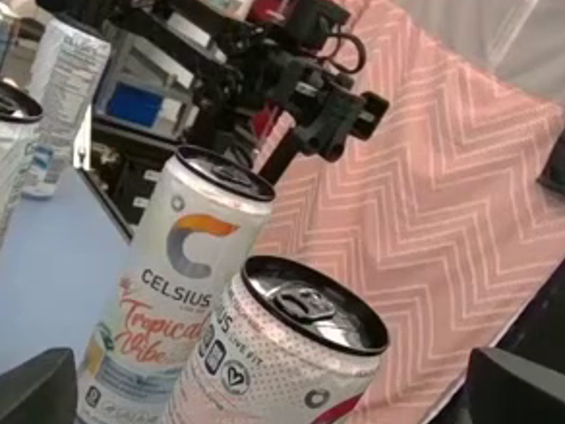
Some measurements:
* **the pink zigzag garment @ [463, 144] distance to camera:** 1.31 metres
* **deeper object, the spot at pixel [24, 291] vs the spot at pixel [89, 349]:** the spot at pixel [24, 291]
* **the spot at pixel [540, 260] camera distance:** 1.21 metres
